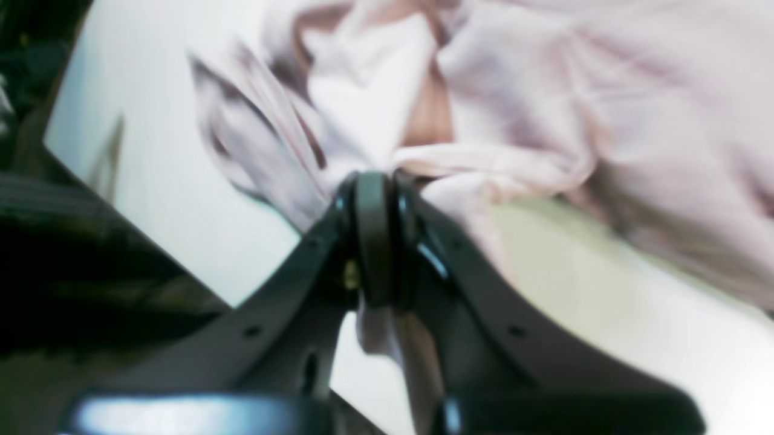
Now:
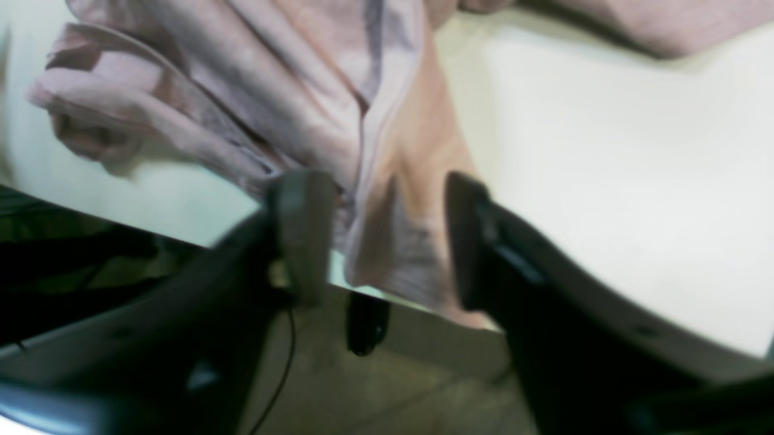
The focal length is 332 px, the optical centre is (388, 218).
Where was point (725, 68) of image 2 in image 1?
out of view
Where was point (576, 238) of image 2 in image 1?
out of view
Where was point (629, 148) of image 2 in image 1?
out of view
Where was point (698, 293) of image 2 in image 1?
out of view
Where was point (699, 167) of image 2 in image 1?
out of view
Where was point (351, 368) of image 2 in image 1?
out of view
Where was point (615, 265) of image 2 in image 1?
out of view
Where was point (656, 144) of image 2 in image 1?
out of view
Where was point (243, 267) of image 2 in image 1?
on the gripper
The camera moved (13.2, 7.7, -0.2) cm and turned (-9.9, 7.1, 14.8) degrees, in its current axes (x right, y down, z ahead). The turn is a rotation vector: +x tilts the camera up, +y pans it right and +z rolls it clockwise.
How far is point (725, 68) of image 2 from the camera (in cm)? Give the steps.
Match in image 1: out of view, so can't triangulate
Depth by eye ≈ 13.7 cm
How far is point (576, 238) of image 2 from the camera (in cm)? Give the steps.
Match in image 1: out of view, so can't triangulate
Depth by eye ≈ 16.3 cm
